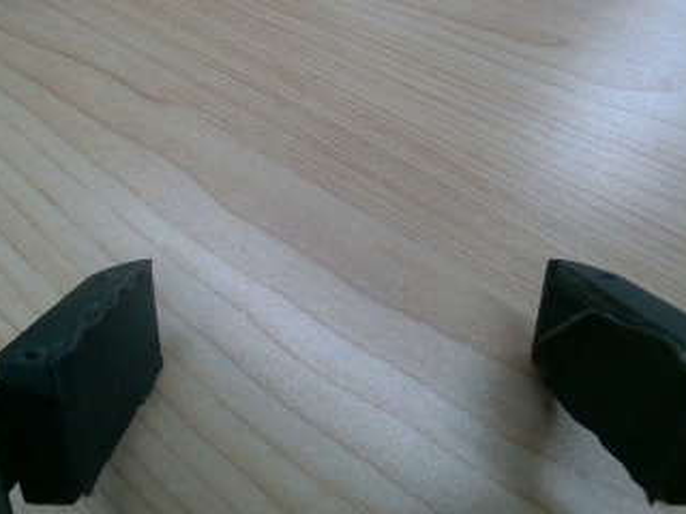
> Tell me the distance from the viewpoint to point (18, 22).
14.8 centimetres
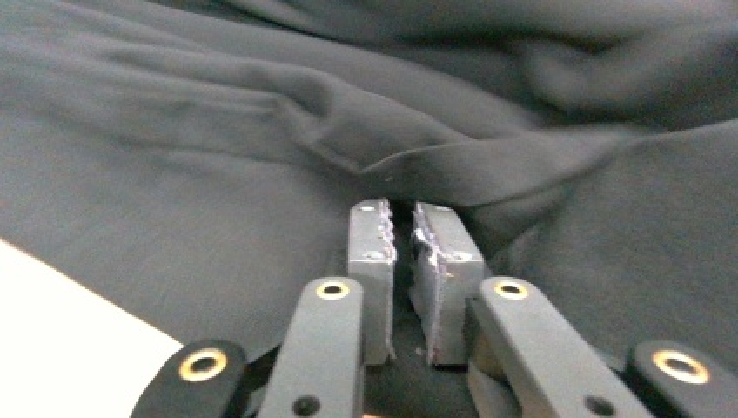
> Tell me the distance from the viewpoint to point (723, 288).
8.3 centimetres
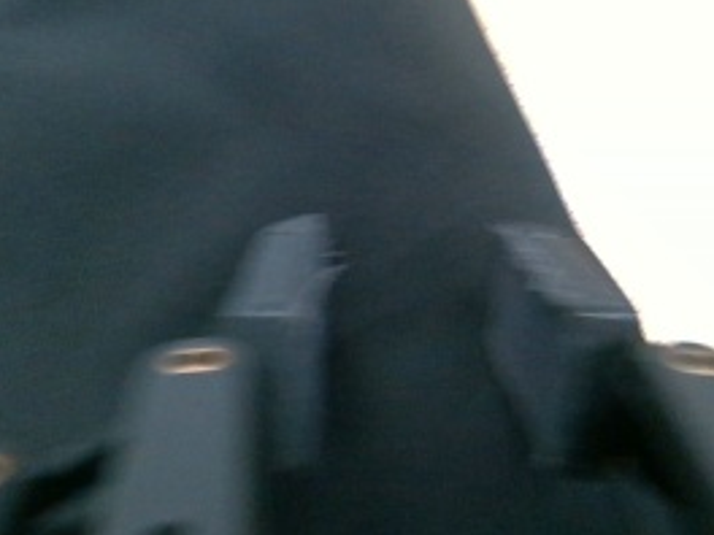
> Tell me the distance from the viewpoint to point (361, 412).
9.7 centimetres
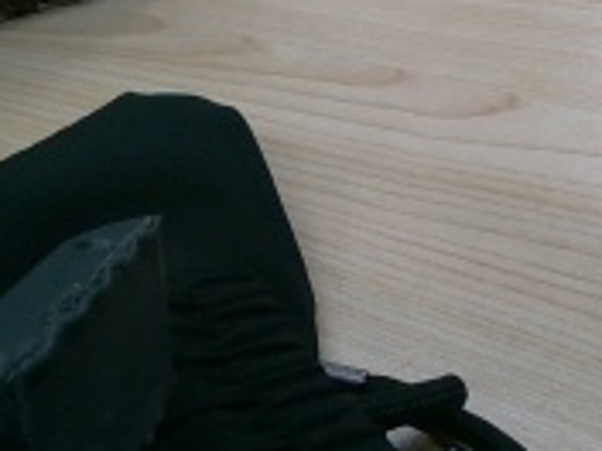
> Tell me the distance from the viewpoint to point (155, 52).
23.8 centimetres
